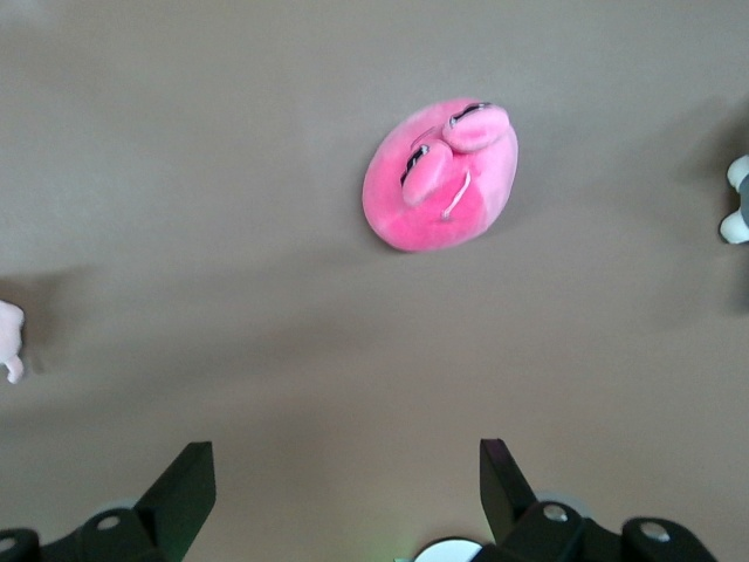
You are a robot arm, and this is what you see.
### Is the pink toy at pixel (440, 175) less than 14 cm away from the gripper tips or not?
No.

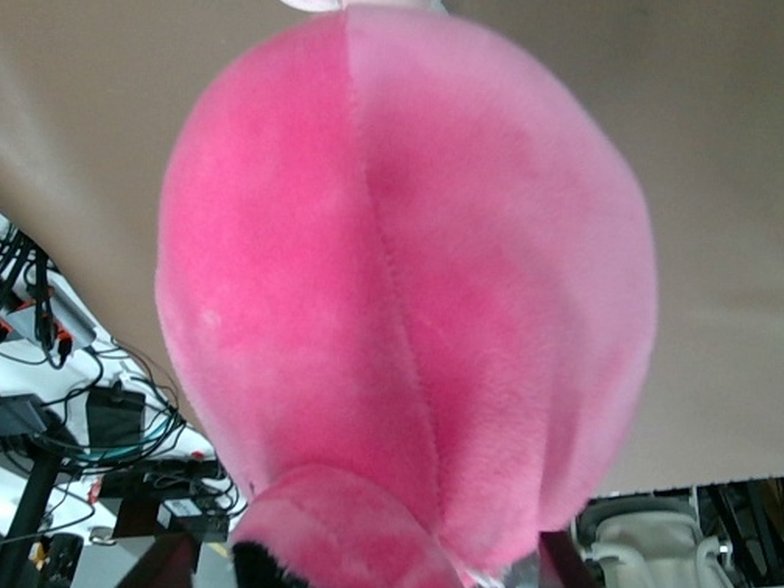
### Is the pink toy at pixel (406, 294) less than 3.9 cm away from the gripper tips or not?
No.

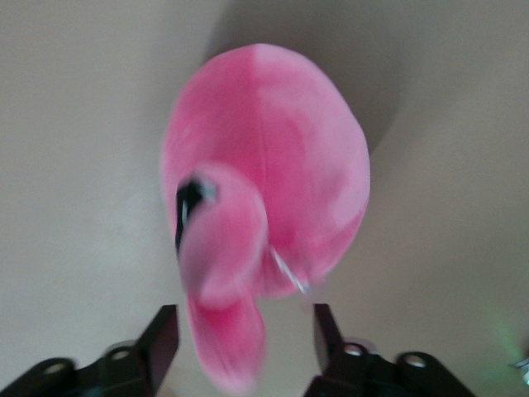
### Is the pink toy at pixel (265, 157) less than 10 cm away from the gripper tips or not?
Yes.

